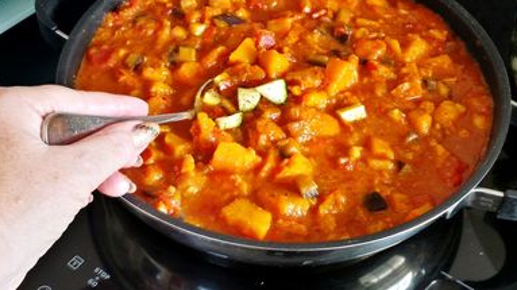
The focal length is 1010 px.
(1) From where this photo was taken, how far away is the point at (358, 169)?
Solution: 71.9 centimeters or so.
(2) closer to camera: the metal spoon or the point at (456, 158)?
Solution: The metal spoon is nearer.
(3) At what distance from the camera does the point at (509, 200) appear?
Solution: 66.0 centimeters or so.
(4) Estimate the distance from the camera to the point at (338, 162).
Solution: 71.9 centimeters from the camera.
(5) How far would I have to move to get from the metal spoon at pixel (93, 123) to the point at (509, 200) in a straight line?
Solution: approx 27.3 centimeters
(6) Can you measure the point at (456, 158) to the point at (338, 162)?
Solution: Estimated: 8.7 centimeters.
